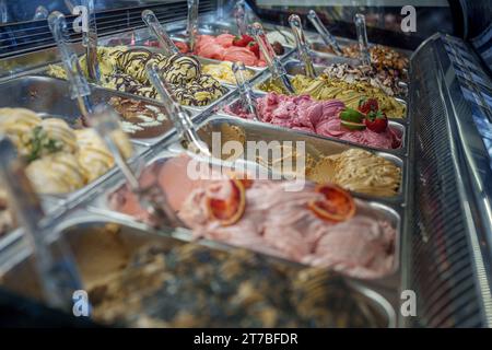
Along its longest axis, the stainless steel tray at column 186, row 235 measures 13 inches.
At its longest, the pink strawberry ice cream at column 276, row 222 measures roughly 12 inches.
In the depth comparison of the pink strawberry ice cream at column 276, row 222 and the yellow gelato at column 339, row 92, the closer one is the pink strawberry ice cream.
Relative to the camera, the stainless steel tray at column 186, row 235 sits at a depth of 28 inches.
